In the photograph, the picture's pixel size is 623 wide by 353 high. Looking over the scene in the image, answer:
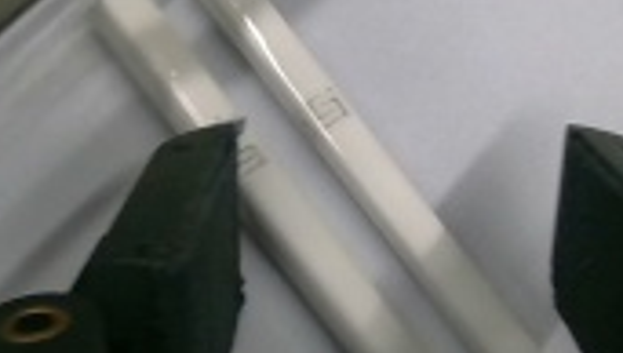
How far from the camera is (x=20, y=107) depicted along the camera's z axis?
0.117 metres

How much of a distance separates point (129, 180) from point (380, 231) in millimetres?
37

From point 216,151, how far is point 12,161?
4.2 cm

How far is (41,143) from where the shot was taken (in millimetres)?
116

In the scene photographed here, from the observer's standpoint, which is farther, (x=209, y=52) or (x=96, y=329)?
(x=209, y=52)

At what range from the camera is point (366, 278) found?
0.369 ft

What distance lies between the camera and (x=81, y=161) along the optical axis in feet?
0.378

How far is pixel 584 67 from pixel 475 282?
4.0cm

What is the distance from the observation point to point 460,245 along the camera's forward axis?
0.115 metres

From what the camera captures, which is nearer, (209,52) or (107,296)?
(107,296)

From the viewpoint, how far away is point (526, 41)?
0.126 meters

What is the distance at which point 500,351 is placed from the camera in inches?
4.37

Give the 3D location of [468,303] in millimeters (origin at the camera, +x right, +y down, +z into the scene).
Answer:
(22, 18, 113)

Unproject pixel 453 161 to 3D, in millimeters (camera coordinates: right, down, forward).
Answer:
(21, -2, 119)

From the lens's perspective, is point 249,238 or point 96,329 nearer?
point 96,329

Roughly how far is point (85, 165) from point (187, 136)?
30mm

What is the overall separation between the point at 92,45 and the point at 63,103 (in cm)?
1.0

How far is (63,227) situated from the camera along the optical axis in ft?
0.368

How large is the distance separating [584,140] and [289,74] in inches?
1.86

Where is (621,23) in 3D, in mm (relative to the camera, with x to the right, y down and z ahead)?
(51, -25, 128)

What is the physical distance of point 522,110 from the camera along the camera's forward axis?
0.401 feet
